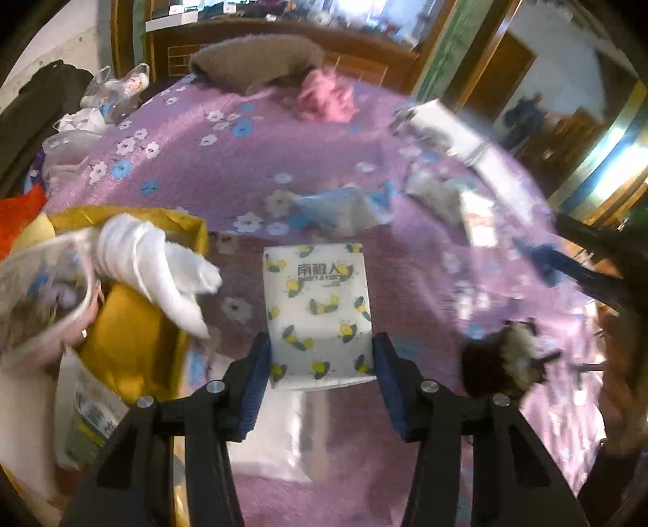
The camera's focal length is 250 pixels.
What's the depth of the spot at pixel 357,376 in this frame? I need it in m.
0.111 m
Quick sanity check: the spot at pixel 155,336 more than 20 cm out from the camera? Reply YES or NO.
NO
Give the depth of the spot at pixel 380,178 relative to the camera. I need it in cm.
26.0 cm
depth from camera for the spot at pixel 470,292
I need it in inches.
8.6 in
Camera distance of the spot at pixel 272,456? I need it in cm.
11.9 cm
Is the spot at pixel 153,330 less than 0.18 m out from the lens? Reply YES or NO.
YES
